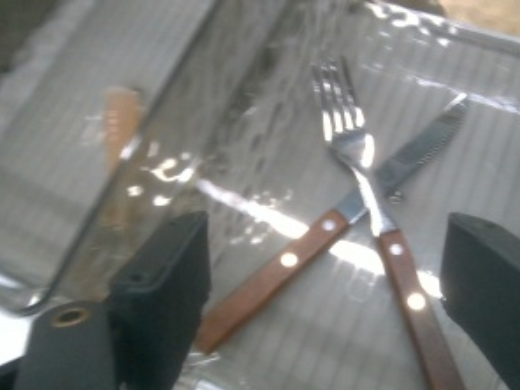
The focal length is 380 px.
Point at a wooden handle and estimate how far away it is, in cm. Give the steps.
Location: (248, 299)
Opposite edges: (196, 345), (342, 216)
Apparent span = √((342 − 196)² + (345 − 216)²) = 195 px
True span ≈ 10.0 cm
Depth = focal length × true span / apparent span = 380 × 10.0 / 195 = 19.5 cm
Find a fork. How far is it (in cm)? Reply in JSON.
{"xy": [346, 136], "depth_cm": 22.7}
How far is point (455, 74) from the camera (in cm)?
23.3
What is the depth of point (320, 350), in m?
0.19
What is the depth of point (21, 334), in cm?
21.3
